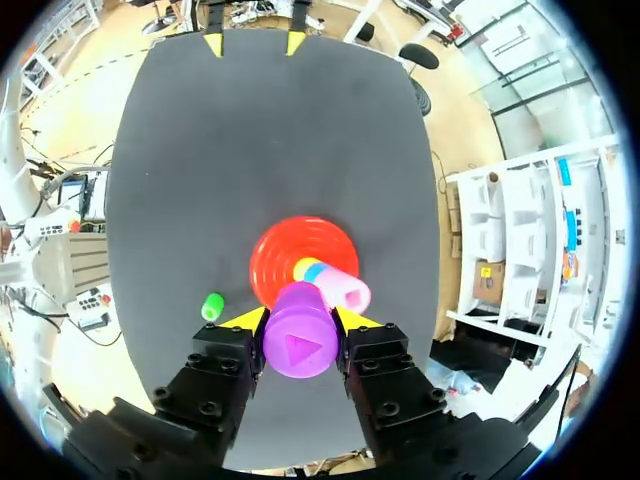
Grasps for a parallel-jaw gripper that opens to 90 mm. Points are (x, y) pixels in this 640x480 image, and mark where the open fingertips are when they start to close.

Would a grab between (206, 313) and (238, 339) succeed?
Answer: No

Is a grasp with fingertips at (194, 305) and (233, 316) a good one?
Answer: Yes

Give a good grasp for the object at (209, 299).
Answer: [[200, 296], [228, 313]]

